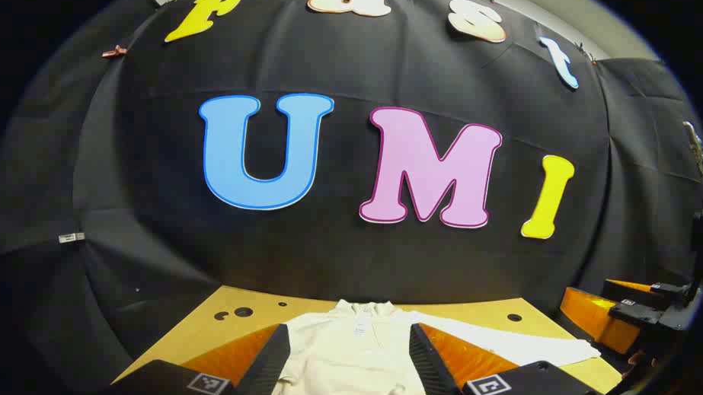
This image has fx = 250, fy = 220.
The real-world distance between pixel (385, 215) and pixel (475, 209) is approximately 233 millimetres.
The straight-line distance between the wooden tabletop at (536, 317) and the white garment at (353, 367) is 618 millimetres.
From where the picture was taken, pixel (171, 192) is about 562 millimetres away.
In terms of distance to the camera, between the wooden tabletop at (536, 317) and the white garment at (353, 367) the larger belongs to the wooden tabletop.
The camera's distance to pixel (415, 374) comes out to 352 millimetres.
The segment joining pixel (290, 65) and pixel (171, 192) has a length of 507 millimetres.
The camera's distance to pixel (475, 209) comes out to 559 millimetres.
